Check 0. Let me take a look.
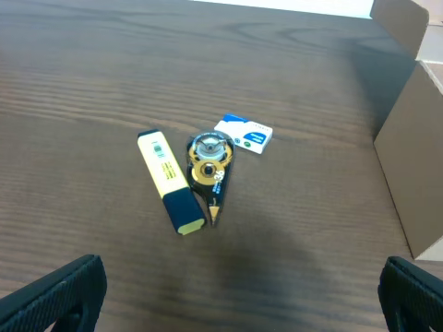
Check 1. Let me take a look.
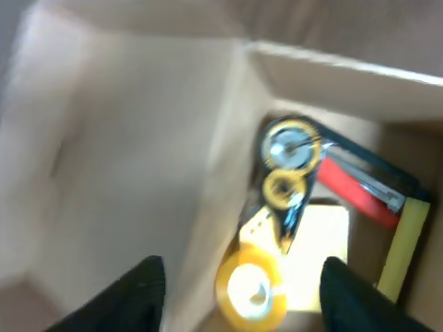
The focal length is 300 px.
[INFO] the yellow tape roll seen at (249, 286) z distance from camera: 22.0 cm
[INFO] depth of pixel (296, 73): 16.4 cm
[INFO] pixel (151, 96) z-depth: 18.0 cm
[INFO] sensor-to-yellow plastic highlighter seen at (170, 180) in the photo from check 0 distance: 25.7 cm
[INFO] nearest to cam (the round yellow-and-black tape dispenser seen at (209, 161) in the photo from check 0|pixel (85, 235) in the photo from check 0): pixel (85, 235) in the photo from check 0
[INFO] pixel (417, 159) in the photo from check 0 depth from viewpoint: 23.1 cm
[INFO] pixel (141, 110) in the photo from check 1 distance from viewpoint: 18.3 cm
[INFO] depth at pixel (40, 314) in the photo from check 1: 20.0 cm
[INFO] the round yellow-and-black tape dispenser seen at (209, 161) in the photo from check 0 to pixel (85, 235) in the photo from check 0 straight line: 11.6 cm
